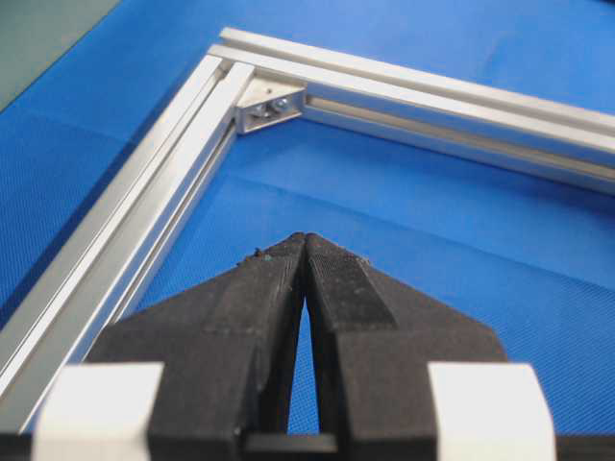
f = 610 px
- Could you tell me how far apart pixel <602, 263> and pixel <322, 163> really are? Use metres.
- In the real scene, pixel <602, 263> and pixel <322, 163> are separated by 0.145m, point to point.
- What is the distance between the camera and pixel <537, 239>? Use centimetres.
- The range from the camera to pixel <537, 239> is 29.7cm.
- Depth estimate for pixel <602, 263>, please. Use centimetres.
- Measured from the camera, pixel <602, 263> is 29.0cm away.
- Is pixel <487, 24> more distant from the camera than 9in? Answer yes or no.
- yes
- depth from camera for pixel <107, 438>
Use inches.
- The depth of pixel <107, 438> is 2.4in.
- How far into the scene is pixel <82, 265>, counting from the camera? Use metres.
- Pixel <82, 265> appears at a camera distance of 0.243m.
